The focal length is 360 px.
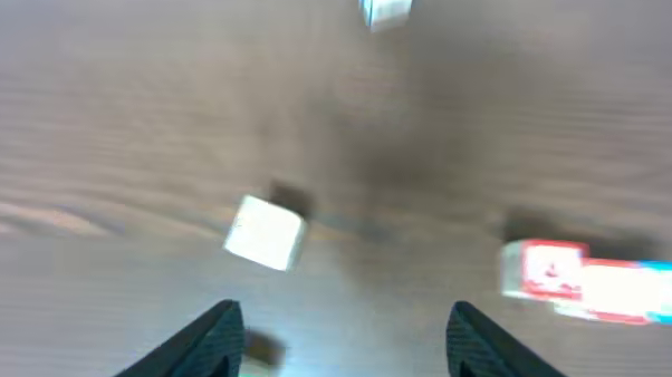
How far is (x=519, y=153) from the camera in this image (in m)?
0.245

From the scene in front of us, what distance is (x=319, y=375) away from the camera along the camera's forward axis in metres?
0.213

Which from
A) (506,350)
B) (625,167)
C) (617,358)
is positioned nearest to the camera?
(506,350)

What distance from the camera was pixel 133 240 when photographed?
236 millimetres

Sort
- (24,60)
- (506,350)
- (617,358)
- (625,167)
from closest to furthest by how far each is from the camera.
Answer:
(506,350), (617,358), (625,167), (24,60)

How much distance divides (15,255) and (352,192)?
8.74 inches

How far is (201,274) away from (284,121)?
0.380ft

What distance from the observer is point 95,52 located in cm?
27.3

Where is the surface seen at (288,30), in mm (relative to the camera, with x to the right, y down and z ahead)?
(-36, -119, 274)

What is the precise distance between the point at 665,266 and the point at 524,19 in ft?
0.631

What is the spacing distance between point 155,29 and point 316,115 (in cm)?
14.3

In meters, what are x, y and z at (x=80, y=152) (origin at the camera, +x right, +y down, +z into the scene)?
(-0.177, -0.025, 0.253)

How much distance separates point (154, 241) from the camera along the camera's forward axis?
23.6 cm

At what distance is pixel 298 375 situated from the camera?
0.214m

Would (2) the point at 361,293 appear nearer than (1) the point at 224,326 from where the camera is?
No

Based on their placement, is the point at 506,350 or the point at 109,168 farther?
the point at 109,168

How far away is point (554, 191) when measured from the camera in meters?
0.238

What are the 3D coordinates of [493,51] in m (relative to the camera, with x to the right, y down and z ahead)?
(0.117, -0.101, 0.265)

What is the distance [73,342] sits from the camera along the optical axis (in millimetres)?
221

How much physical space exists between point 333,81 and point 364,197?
88 millimetres

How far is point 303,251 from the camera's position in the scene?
0.232 metres

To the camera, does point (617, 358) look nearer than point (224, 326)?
No

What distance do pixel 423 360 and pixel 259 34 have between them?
0.252 meters
